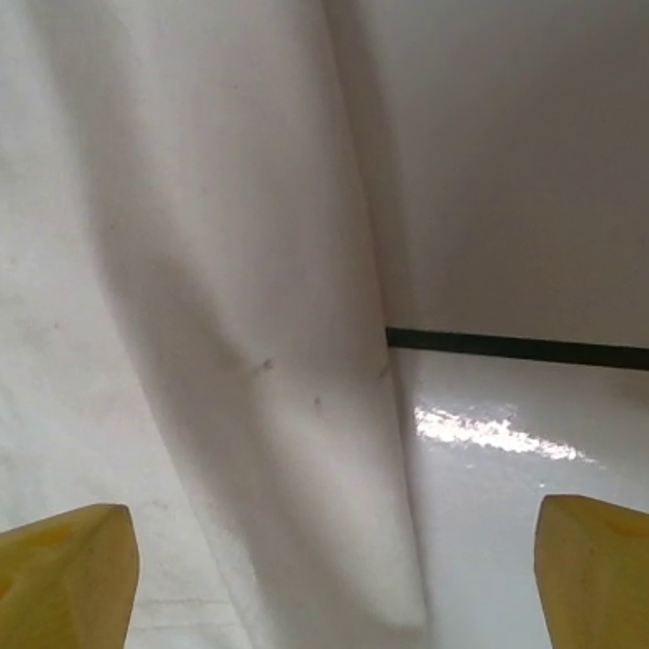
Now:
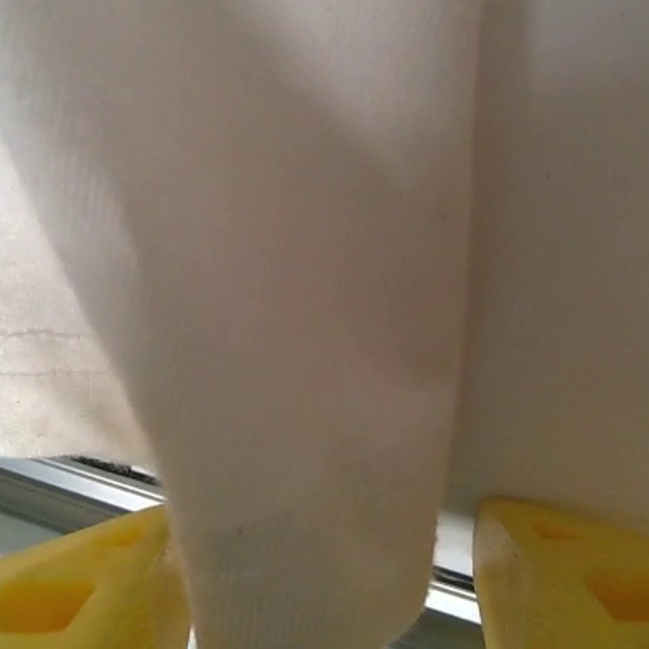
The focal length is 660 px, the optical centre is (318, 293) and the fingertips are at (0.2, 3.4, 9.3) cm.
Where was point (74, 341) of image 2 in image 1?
[214, 605]
